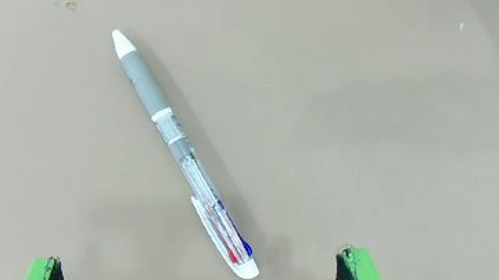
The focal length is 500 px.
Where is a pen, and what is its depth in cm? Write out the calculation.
Pixel: (234, 250)
Edges: (112, 33), (250, 278)
Size in the image = √((250 - 112)² + (278 - 33)²) = 281 px
True size ≈ 14.1 cm
Distance from the camera = focal length · true size / size in the image = 500 · 14.1 / 281 = 25.1 cm
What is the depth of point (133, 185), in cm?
25.2
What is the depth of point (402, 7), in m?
0.243
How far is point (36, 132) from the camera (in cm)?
26.3
